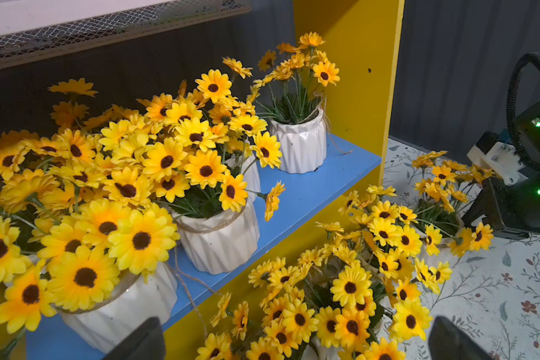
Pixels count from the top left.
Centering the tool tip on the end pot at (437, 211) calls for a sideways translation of 21 cm to the right.
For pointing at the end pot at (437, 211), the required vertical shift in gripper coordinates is down.
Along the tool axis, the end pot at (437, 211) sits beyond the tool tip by 27 cm.
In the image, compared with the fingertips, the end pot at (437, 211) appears higher.
